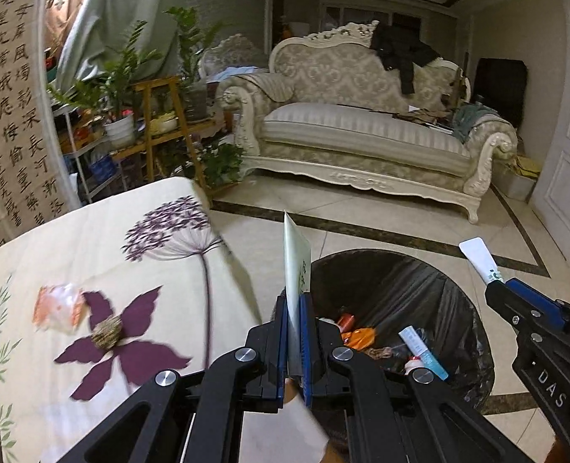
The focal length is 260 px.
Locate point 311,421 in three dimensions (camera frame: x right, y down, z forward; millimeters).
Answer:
(15, 117, 128)

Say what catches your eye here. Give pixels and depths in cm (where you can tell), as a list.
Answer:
- cream sofa (366,135): 129.0 cm
- floral tablecloth (17,261)
- calligraphy screen (0,126)
- bin (412,282): 34.0 cm
- small brown scrap (107,333): 15.7 cm
- wooden plant stand (148,123): 96.0 cm

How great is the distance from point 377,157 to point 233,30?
316.7cm

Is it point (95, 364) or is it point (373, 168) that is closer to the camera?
point (95, 364)

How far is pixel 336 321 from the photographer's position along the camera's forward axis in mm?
377

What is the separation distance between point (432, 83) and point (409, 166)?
853 mm

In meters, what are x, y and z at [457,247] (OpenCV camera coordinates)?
(0.944, 0.080, 1.189)

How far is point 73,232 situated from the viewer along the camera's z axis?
280 mm

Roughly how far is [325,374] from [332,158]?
1.49m

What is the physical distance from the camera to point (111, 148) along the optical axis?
0.96 metres

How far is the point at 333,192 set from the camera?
158.7 cm

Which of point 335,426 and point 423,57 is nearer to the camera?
point 335,426

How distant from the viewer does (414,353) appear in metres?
0.28

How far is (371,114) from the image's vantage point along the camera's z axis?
1408 mm

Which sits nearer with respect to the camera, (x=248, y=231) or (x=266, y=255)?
(x=266, y=255)

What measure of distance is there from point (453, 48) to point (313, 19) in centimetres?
281.4

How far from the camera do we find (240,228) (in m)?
1.30

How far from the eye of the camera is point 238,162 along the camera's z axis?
4.649ft
